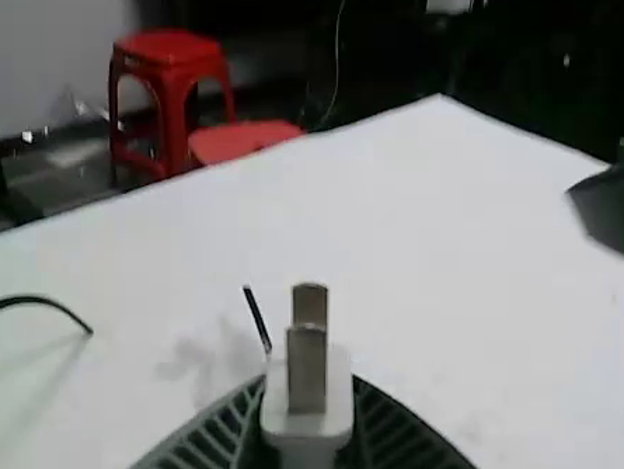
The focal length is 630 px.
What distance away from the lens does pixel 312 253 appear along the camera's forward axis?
0.419 meters

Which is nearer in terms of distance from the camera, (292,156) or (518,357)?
(518,357)

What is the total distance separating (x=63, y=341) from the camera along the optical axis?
342 mm

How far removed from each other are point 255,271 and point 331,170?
0.504ft

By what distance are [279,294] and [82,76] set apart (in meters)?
2.033

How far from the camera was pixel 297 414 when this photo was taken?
10.7 centimetres

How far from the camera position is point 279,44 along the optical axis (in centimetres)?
233.3

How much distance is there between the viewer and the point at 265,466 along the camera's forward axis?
106 mm

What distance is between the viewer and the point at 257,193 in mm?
487

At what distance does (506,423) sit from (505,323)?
76mm

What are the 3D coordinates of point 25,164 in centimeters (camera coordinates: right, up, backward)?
(-88.5, 21.3, -200.9)

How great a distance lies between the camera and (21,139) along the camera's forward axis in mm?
2098

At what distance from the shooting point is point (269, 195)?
1.585 feet

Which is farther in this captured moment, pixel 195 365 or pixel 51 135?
pixel 51 135

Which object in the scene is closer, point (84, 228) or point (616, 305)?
point (616, 305)

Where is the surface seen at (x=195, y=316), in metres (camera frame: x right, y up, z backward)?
(-0.067, -0.047, -0.361)

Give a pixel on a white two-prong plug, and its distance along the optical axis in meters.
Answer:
(307,385), 0.106 meters

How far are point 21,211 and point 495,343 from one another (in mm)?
1639

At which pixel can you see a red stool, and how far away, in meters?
(167, 91), 1.709 meters
